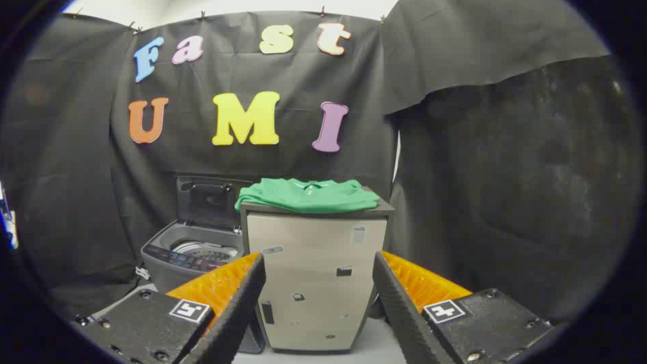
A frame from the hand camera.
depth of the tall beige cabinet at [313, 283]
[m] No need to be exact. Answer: about 0.57 meters
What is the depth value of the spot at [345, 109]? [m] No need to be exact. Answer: about 1.11 meters
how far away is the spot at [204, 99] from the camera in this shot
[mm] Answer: about 996 millimeters
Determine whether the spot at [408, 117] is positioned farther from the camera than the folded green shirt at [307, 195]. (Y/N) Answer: Y
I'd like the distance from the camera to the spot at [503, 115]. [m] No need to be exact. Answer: about 0.44 meters
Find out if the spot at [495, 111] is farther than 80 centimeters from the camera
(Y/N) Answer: N
